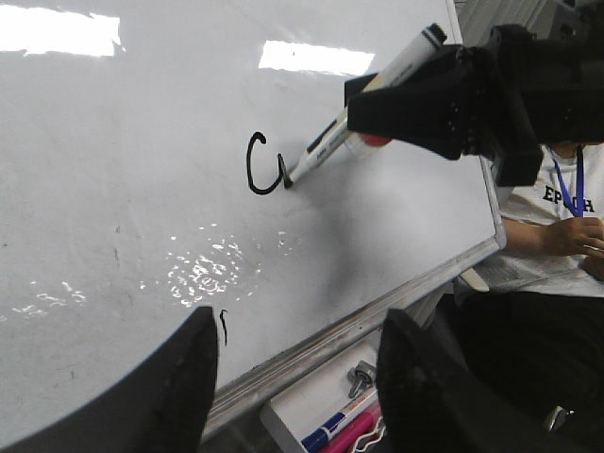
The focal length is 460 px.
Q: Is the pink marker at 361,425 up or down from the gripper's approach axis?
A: Down
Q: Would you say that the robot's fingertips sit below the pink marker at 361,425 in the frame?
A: No
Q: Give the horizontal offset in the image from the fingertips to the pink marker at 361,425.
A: Right by 6 centimetres
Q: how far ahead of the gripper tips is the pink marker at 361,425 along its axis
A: 27 centimetres
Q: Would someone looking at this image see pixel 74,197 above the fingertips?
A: Yes
